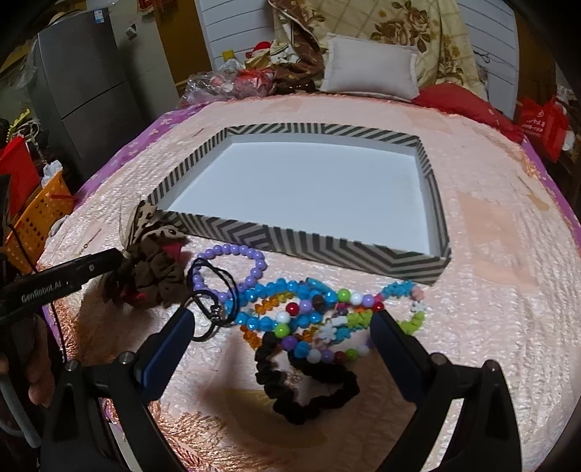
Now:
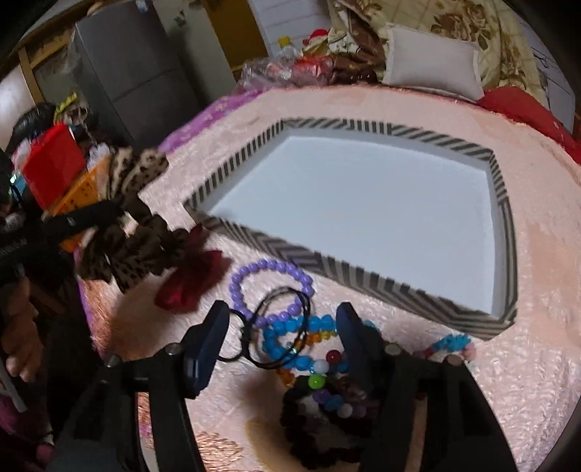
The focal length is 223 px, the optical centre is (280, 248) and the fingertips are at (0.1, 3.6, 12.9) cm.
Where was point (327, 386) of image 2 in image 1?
[292, 333]
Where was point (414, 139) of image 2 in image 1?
[346, 135]
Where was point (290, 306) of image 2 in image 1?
[247, 278]
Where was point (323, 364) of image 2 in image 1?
[285, 315]
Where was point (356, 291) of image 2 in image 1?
[303, 259]
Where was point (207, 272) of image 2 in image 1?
[168, 265]
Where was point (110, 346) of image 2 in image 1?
[79, 352]
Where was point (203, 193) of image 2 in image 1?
[157, 196]
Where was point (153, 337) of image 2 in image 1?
[122, 335]
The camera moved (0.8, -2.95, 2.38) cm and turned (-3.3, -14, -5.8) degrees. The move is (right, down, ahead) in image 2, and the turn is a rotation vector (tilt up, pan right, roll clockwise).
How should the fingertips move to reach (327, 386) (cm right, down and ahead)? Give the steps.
Same point in image 1: (292, 333)
Lens distortion: too large to triangulate
Depth ≈ 10.9 cm
Right of the camera ≈ 2.7 cm
Down from the camera ≈ 8.0 cm
From the fingertips = (right, down, depth) − fingertips = (2.7, 8.0, 10.9) − (0.1, 3.6, 12.9) = (2.6, 4.4, -2.0) cm
Would closing now pinch that exact spot? no
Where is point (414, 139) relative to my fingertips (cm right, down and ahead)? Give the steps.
Same point in image 1: (346, 135)
Lens distortion: too large to triangulate
Depth ≈ 22.5 cm
Right of the camera ≈ 17.5 cm
Down from the camera ≈ -14.2 cm
From the fingertips = (right, down, depth) − fingertips = (17.5, -14.2, 22.5) − (0.1, 3.6, 12.9) = (17.4, -17.8, 9.6) cm
Would closing now pinch that exact spot? no
